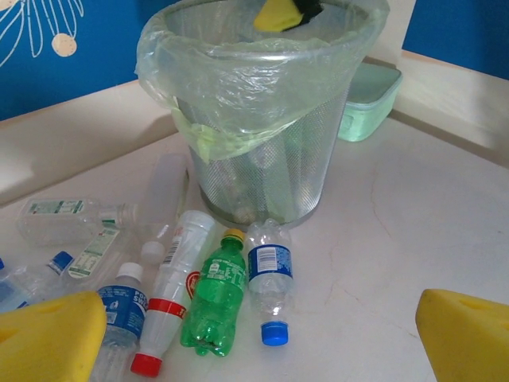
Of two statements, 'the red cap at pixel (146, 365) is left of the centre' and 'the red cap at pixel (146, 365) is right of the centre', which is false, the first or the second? the second
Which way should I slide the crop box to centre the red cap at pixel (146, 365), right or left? left
